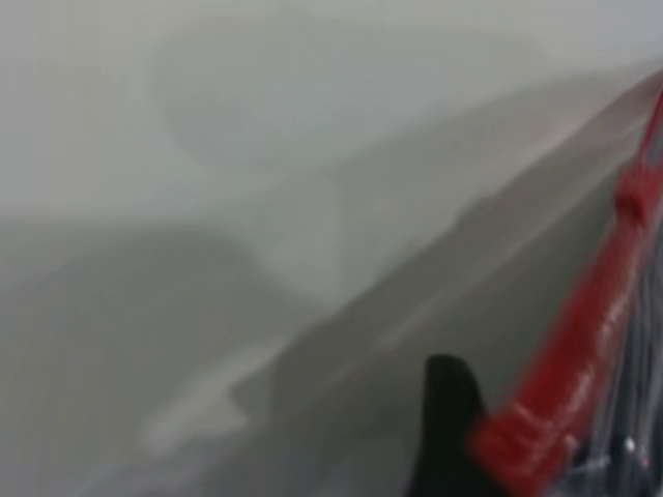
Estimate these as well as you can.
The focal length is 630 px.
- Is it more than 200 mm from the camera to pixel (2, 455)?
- nope
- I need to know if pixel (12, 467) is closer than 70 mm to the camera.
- nope
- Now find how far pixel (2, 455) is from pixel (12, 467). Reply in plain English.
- Around 3 mm, point to point.
